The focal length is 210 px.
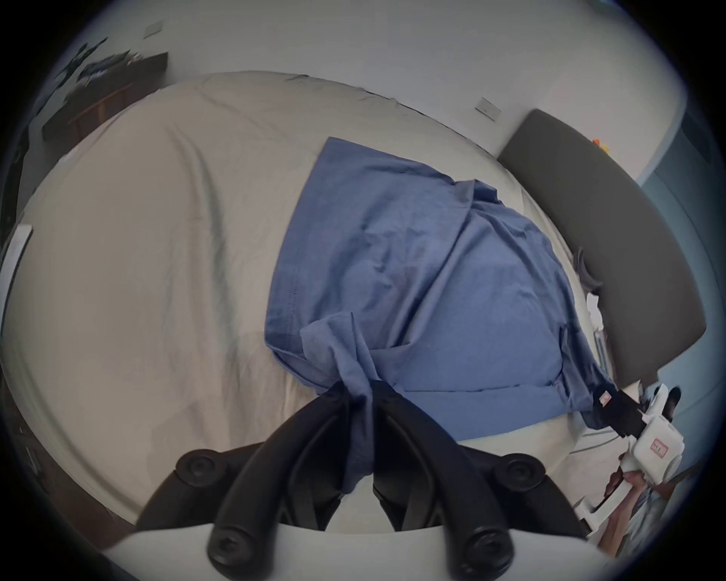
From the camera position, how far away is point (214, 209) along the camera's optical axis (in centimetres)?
16.8

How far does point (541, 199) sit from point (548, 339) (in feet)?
3.363

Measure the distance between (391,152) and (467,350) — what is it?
387 mm

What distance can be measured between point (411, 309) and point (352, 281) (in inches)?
2.22

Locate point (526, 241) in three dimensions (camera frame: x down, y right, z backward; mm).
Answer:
(-111, 362, -381)

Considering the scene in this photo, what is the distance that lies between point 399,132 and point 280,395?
640 millimetres

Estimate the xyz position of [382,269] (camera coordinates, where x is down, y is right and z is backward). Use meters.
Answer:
(-0.020, 0.018, -0.198)

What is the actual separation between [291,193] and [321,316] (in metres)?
0.147

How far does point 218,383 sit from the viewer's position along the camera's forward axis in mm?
108

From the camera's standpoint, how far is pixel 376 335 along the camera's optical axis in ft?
0.533

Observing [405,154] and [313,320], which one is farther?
[405,154]

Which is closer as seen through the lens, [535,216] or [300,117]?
[300,117]

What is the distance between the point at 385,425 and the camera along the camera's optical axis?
75 millimetres

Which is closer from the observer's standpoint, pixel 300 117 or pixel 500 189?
pixel 300 117

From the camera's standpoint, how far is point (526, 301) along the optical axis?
28.0 cm

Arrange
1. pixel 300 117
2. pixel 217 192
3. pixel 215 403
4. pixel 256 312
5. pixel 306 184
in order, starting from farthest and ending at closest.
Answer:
pixel 300 117, pixel 306 184, pixel 217 192, pixel 256 312, pixel 215 403

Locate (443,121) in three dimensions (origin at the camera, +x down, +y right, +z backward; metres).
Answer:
(-1.028, 0.482, -0.975)

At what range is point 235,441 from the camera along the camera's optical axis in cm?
9.6

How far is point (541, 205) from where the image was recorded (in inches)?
32.02

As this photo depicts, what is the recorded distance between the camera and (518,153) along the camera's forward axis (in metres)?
0.932

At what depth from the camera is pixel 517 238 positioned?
36.7 centimetres

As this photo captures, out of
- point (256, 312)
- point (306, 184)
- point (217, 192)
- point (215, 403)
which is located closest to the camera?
point (215, 403)

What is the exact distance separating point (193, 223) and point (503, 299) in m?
0.369
